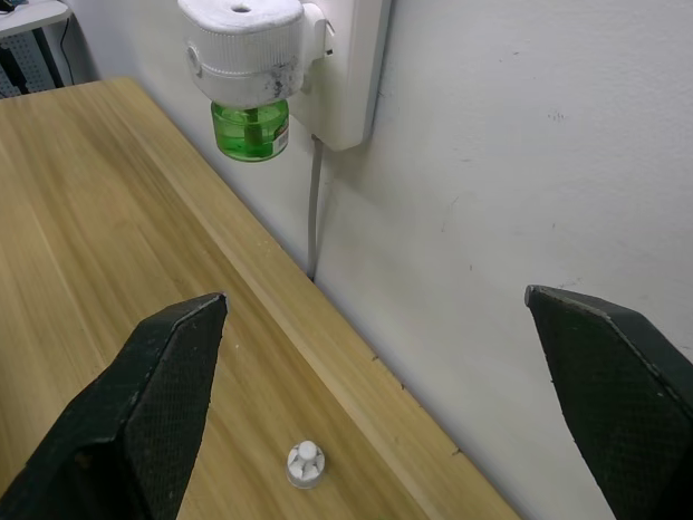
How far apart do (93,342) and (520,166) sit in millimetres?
326

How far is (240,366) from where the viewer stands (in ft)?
1.11

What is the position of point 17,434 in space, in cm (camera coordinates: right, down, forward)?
(-22.2, 11.7, 28.7)

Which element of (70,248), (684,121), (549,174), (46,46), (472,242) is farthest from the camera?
(46,46)

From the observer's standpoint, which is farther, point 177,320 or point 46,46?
point 46,46

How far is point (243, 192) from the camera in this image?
48.7cm

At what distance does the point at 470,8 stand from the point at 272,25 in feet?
0.29

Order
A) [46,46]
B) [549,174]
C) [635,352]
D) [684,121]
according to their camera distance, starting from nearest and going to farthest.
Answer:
[635,352], [684,121], [549,174], [46,46]

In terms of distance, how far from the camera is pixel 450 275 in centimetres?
28.0

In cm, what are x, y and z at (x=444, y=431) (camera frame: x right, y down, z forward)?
(7.4, 13.0, 33.1)

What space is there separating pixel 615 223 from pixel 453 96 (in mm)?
97

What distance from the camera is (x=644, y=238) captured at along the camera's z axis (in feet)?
0.57

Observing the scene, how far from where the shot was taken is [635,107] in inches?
6.13

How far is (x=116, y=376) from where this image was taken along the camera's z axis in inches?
2.50

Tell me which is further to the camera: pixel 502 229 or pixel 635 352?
pixel 502 229

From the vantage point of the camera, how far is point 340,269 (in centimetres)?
40.0

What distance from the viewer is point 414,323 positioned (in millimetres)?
342

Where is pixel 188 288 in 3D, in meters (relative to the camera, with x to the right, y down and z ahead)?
(-0.138, 0.025, 0.377)

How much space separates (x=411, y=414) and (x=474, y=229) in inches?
6.36

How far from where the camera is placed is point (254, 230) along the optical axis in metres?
0.43

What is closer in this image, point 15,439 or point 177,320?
point 177,320

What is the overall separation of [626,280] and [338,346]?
0.23m

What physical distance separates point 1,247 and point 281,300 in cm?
25.5
